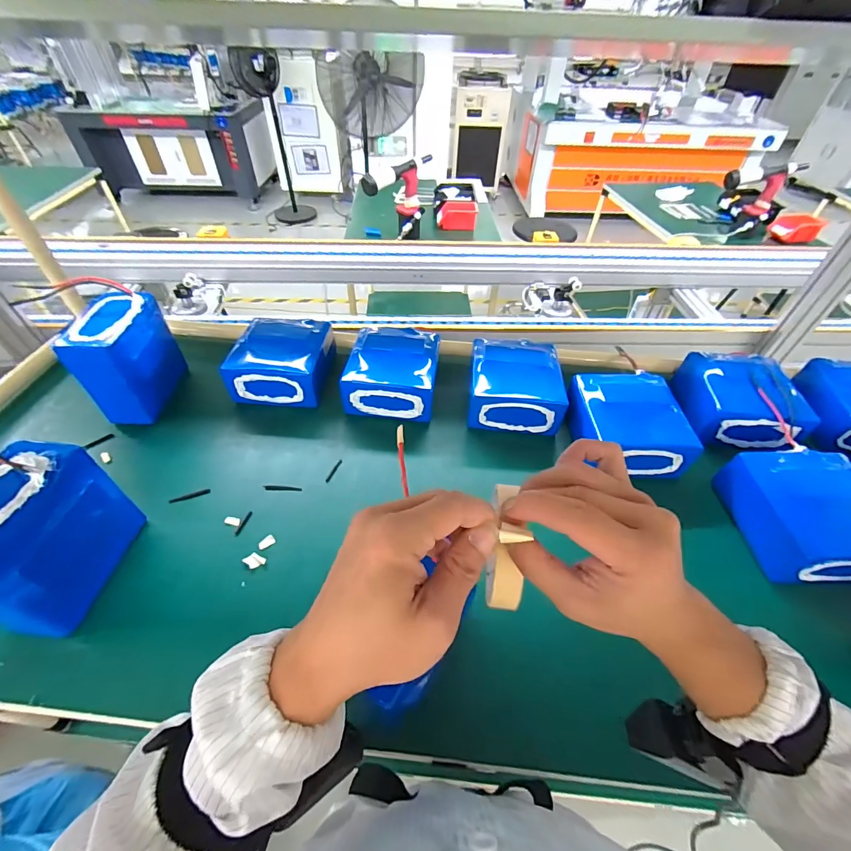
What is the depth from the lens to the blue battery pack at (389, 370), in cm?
67.3
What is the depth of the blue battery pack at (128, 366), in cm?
62.1
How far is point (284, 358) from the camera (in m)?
0.64
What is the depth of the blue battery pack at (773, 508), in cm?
50.5
